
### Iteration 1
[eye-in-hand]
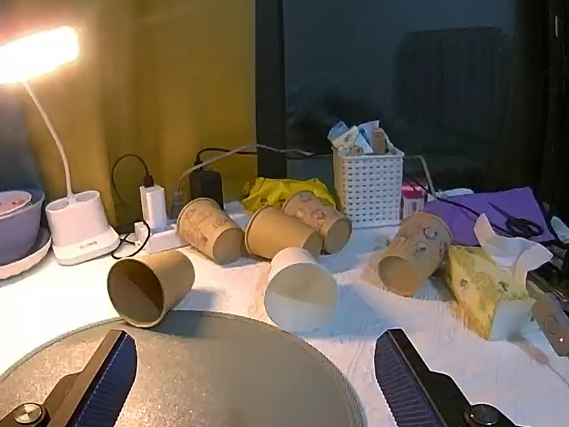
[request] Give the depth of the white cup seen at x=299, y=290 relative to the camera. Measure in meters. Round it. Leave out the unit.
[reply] 0.39

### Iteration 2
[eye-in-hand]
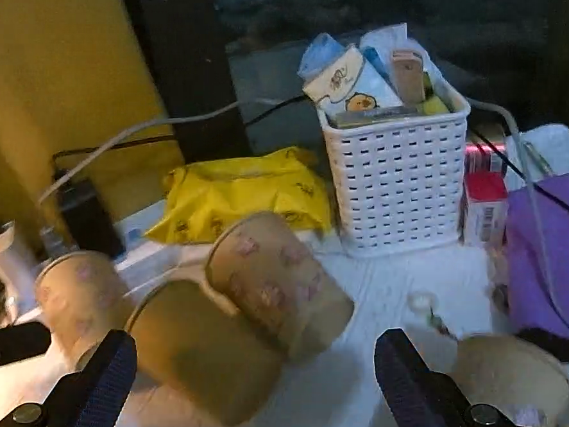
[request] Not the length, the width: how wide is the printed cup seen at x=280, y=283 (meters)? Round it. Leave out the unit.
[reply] 0.06
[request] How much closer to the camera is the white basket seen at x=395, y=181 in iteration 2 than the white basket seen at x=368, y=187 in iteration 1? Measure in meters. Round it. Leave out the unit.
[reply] 0.32
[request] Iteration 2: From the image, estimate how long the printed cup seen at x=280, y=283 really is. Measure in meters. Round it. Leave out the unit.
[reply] 0.10
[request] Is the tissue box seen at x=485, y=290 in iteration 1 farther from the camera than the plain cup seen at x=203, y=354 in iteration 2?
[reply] yes
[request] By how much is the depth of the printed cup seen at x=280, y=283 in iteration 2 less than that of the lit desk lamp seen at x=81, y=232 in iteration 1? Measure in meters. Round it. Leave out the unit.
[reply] 0.31
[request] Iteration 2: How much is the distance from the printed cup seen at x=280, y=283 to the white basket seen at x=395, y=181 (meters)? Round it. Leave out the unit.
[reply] 0.11
